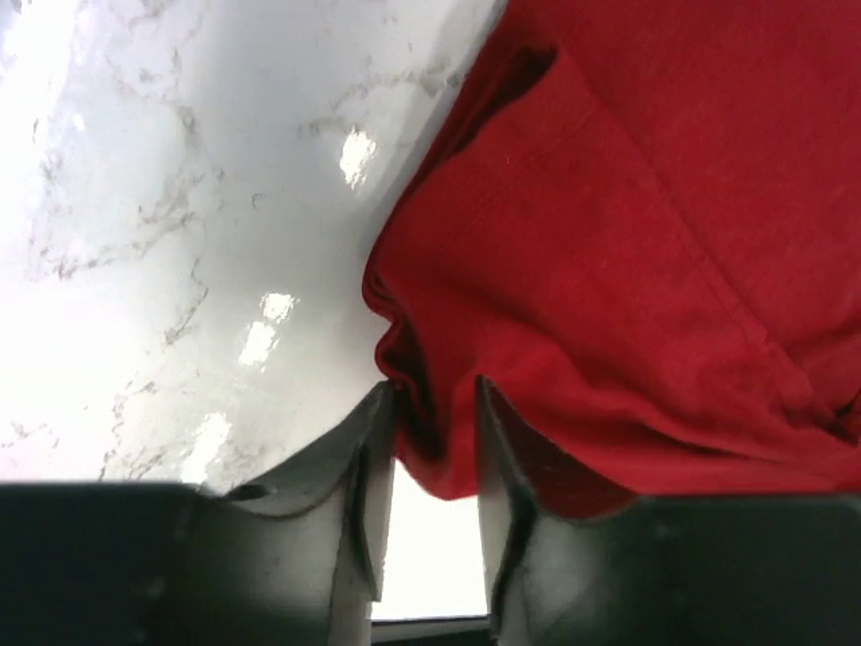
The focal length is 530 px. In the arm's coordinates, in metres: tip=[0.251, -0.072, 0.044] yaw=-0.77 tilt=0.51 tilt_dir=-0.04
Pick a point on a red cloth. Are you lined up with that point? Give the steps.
Red cloth: at (620, 238)
Going straight down, the gripper lands at: (417, 368)
Offset right in the picture ≈ 0.080 m
Offset up in the picture ≈ 0.024 m
Picture right, in the arm's axes = (cos(yaw), sin(yaw)) = (cos(-0.77), sin(-0.77)) = (0.718, -0.696)
Picture up, in the arm's axes = (-sin(yaw), cos(yaw)) = (0.696, 0.718)
Move = offset right × picture right + offset up × picture up = 0.080 × (0.718, -0.696) + 0.024 × (0.696, 0.718) = (0.074, -0.038) m
Goal = tip + move = (0.251, -0.072) + (0.074, -0.038) = (0.325, -0.110) m
Distance to move = √(0.074² + (-0.038)²) = 0.083 m
Lined up (within 0.02 m)? 0.083 ≥ 0.02, so no
